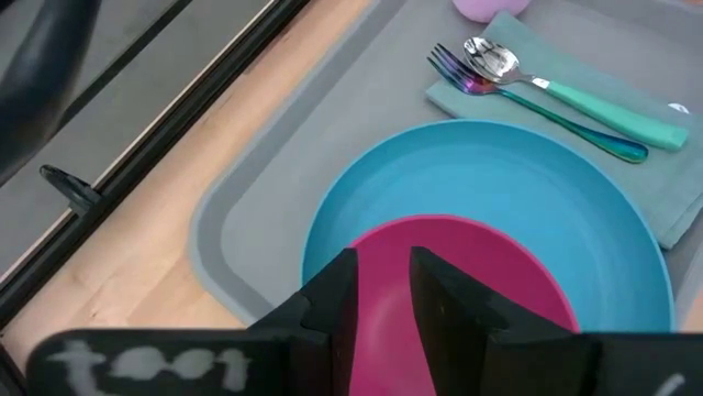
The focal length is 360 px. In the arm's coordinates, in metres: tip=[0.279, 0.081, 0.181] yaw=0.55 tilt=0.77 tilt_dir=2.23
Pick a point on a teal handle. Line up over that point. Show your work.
Teal handle: pixel (662, 135)
Where the gripper would land: (392, 322)
Offset right in the picture ≈ 0.222 m
Offset up in the picture ≈ 0.137 m
Picture right, in the arm's axes = (cos(yaw), sin(yaw)) = (cos(0.55), sin(0.55)) = (0.853, 0.523)
Picture up, in the arm's axes = (-sin(yaw), cos(yaw)) = (-0.523, 0.853)
Move = offset right × picture right + offset up × picture up = 0.222 × (0.853, 0.523) + 0.137 × (-0.523, 0.853) = (0.118, 0.233) m
Goal = tip + move = (0.279, 0.081) + (0.118, 0.233) = (0.397, 0.314) m
Length of the move = √(0.118² + 0.233²) = 0.261 m
Already lined up (within 0.02 m)? 0.261 ≥ 0.02, so no
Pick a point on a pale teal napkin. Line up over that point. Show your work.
Pale teal napkin: pixel (662, 182)
Where the gripper would land: (392, 322)
Offset right in the picture ≈ 0.219 m
Offset up in the picture ≈ 0.103 m
Picture right, in the arm's axes = (cos(yaw), sin(yaw)) = (cos(0.55), sin(0.55)) = (0.853, 0.523)
Picture up, in the arm's axes = (-sin(yaw), cos(yaw)) = (-0.523, 0.853)
Move = offset right × picture right + offset up × picture up = 0.219 × (0.853, 0.523) + 0.103 × (-0.523, 0.853) = (0.133, 0.202) m
Goal = tip + move = (0.279, 0.081) + (0.133, 0.202) = (0.412, 0.283) m
Length of the move = √(0.133² + 0.202²) = 0.242 m
Already lined up (within 0.02 m)? 0.242 ≥ 0.02, so no
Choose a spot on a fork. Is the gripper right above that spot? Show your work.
Fork: pixel (459, 76)
Where the gripper would land: (392, 322)
Offset right in the picture ≈ 0.074 m
Offset up in the picture ≈ 0.223 m
Picture right, in the arm's axes = (cos(yaw), sin(yaw)) = (cos(0.55), sin(0.55)) = (0.853, 0.523)
Picture up, in the arm's axes = (-sin(yaw), cos(yaw)) = (-0.523, 0.853)
Move = offset right × picture right + offset up × picture up = 0.074 × (0.853, 0.523) + 0.223 × (-0.523, 0.853) = (-0.054, 0.229) m
Goal = tip + move = (0.279, 0.081) + (-0.054, 0.229) = (0.225, 0.310) m
Length of the move = √((-0.054)² + 0.229²) = 0.235 m
Lined up (within 0.02 m)? 0.235 ≥ 0.02, so no
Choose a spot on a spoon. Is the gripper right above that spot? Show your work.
Spoon: pixel (491, 59)
Where the gripper would land: (392, 322)
Offset right in the picture ≈ 0.104 m
Offset up in the picture ≈ 0.237 m
Picture right, in the arm's axes = (cos(yaw), sin(yaw)) = (cos(0.55), sin(0.55)) = (0.853, 0.523)
Picture up, in the arm's axes = (-sin(yaw), cos(yaw)) = (-0.523, 0.853)
Move = offset right × picture right + offset up × picture up = 0.104 × (0.853, 0.523) + 0.237 × (-0.523, 0.853) = (-0.035, 0.257) m
Goal = tip + move = (0.279, 0.081) + (-0.035, 0.257) = (0.244, 0.338) m
Length of the move = √((-0.035)² + 0.257²) = 0.259 m
Lined up (within 0.02 m)? 0.259 ≥ 0.02, so no
